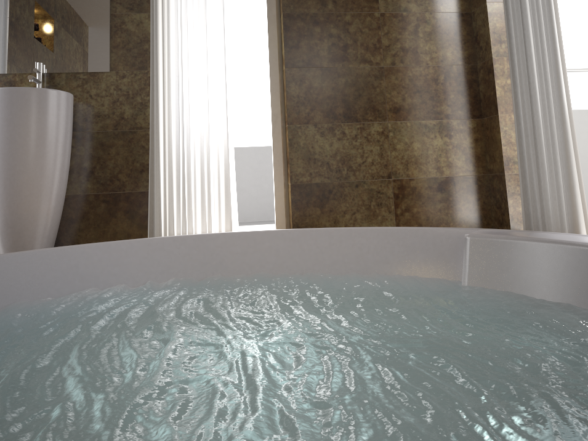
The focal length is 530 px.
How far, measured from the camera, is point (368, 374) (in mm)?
867

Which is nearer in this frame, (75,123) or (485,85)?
(75,123)

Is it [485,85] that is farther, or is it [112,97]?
[485,85]

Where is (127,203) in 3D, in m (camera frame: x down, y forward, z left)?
(-0.10, 3.12, 0.96)

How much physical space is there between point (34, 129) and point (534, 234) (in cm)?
232

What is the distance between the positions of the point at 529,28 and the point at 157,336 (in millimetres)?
2499

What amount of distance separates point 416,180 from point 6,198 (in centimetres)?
228

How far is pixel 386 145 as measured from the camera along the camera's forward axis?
3.30 meters

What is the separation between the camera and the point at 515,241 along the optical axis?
1380 mm

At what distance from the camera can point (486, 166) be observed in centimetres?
340

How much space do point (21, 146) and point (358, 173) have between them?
187 centimetres

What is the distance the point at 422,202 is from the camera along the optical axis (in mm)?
3355

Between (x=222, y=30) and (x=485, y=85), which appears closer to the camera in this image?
(x=222, y=30)

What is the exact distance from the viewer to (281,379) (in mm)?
865

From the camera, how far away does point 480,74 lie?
3326mm

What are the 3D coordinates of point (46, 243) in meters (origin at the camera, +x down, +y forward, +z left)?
(0.11, 2.82, 1.27)

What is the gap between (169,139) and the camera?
307 cm

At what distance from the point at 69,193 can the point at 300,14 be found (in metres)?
1.74

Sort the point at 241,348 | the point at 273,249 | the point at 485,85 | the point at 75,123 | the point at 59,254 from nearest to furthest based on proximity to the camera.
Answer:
1. the point at 241,348
2. the point at 59,254
3. the point at 273,249
4. the point at 75,123
5. the point at 485,85

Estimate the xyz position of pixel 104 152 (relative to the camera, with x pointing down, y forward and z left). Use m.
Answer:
(-0.39, 3.08, 1.10)

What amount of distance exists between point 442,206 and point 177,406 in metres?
2.83

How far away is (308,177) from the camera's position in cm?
325

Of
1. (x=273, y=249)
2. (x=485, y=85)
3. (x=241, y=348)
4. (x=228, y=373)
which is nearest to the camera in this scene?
(x=228, y=373)
